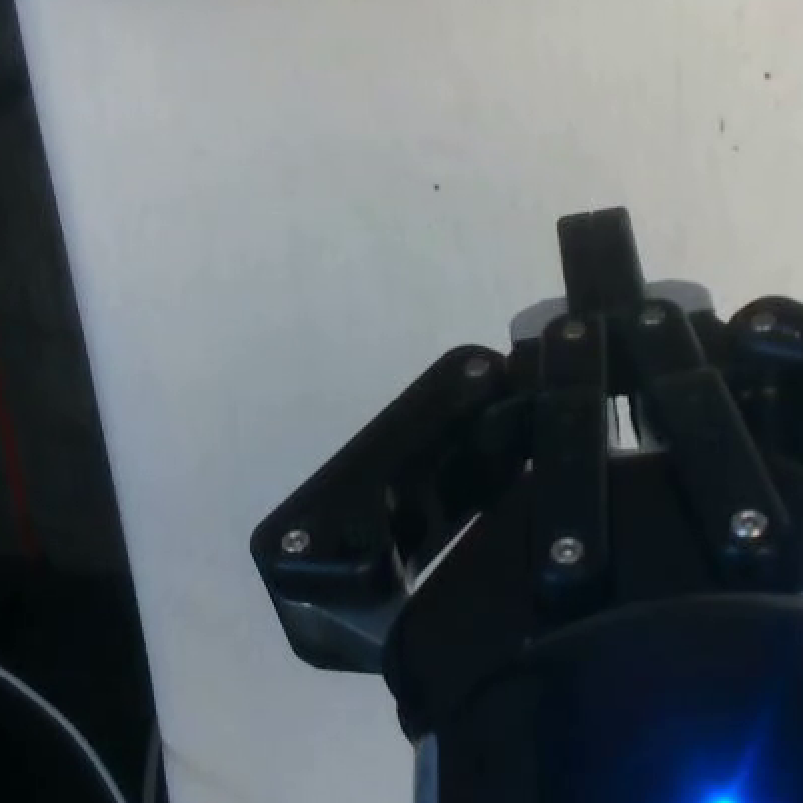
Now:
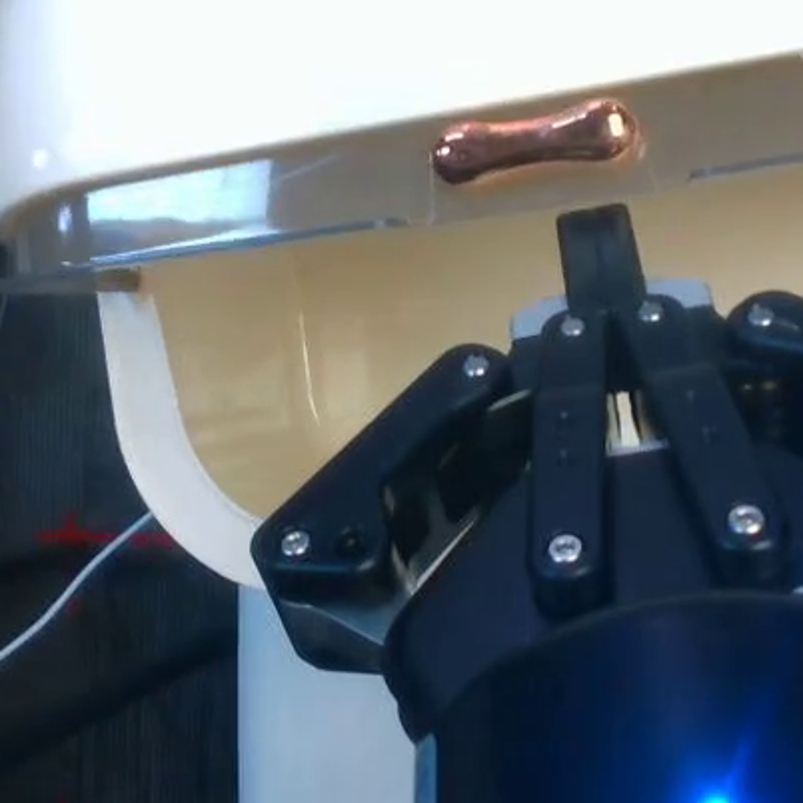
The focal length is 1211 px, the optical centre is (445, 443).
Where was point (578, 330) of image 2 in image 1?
moved
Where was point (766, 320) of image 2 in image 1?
moved
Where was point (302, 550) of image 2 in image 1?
moved
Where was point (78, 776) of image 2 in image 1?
out of view
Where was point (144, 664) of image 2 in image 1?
out of view
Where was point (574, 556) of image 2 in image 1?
moved
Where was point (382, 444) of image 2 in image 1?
moved
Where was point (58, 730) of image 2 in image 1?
out of view
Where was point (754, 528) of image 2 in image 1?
moved
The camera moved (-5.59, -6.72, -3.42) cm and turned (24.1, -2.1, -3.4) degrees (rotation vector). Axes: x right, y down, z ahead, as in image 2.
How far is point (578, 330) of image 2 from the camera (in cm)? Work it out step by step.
Match in image 1: it moved, so can't triangulate
Depth by eye ≈ 18.5 cm
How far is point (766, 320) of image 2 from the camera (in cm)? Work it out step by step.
Match in image 1: it moved, so can't triangulate
Depth by eye ≈ 18.1 cm
